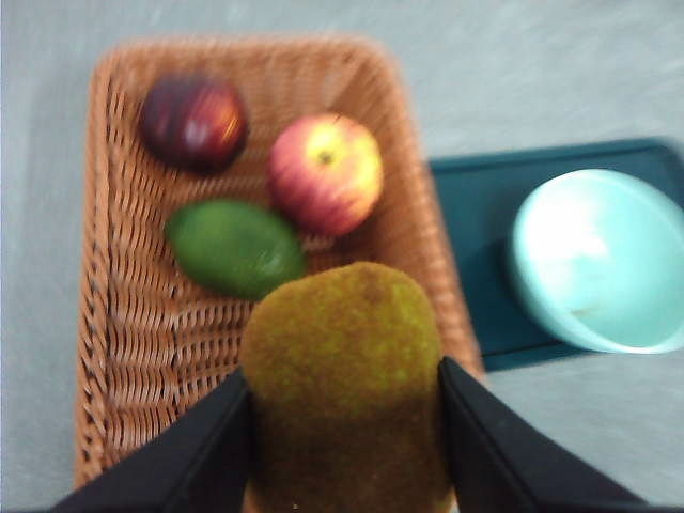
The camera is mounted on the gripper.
The camera sees the green oval fruit seen at <235, 246> at a depth of 265mm.
Of the two, the spot at pixel <584, 329> and the golden oval fruit seen at <345, 374>, the farther is the spot at pixel <584, 329>.
From the viewpoint of this photo, the dark red round fruit seen at <195, 122> is 288mm away.
Looking through the camera, the red-yellow apple seen at <325, 174> is about 273mm away.
Comparing the spot at pixel <162, 341> and the spot at pixel <415, 482>, the more distant object is the spot at pixel <162, 341>.
The straight-line distance between the red-yellow apple seen at <325, 174> and the golden oval fruit seen at <345, 374> is 193mm.
Measured from the camera, the spot at pixel <606, 83> is 443mm away.
From where the picture was taken, the spot at pixel <213, 423> is about 90mm away.
